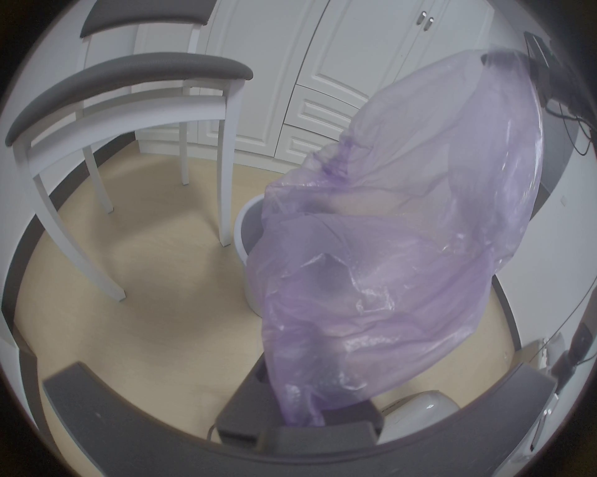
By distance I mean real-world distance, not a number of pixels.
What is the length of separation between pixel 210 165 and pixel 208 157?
68mm

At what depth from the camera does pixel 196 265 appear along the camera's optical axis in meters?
0.392

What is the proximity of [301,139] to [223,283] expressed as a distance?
2.304ft

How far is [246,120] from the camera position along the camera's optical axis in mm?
604

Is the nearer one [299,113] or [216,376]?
[216,376]

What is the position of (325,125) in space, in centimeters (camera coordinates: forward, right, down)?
(64.5, 12.7, -52.5)

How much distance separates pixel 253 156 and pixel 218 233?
494 mm

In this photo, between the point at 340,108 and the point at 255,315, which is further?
the point at 340,108

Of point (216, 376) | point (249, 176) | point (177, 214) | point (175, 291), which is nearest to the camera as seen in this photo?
point (216, 376)

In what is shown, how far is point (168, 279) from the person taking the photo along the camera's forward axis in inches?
13.40

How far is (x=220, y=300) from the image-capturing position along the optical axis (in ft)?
1.180

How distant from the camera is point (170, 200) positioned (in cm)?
49.5

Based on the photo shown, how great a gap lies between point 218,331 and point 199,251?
23.0cm

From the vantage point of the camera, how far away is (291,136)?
26.95 inches

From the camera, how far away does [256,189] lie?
686 millimetres

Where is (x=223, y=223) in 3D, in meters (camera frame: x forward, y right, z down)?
(0.388, -0.191, -0.040)

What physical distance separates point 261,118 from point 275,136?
106 mm

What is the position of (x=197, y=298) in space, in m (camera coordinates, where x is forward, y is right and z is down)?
(0.341, -0.247, 0.145)

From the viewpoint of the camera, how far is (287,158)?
2.543 feet

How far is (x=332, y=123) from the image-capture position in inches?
24.99

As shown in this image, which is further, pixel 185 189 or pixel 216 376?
pixel 185 189

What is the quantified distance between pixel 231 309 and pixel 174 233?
29.7 cm

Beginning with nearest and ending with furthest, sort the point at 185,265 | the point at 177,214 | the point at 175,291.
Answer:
the point at 175,291 → the point at 185,265 → the point at 177,214
